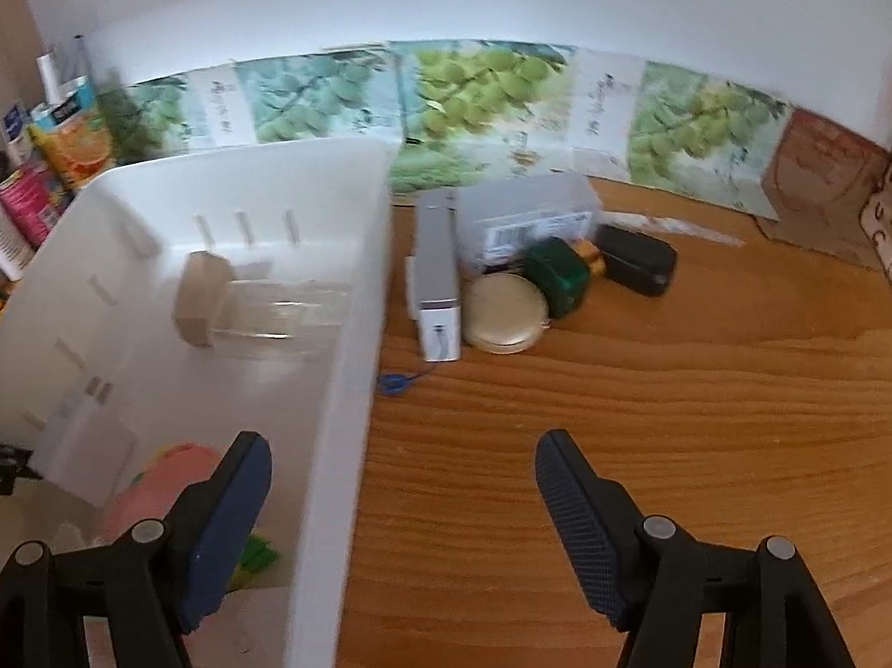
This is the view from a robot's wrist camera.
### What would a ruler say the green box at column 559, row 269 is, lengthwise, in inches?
About 2 in.

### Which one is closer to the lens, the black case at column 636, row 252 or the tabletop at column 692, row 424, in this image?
The tabletop.

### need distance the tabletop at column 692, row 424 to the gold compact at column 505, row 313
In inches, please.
About 5 in.

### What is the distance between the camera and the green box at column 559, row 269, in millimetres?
About 250 mm.

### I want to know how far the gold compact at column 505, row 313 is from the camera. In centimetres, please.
About 26 cm.

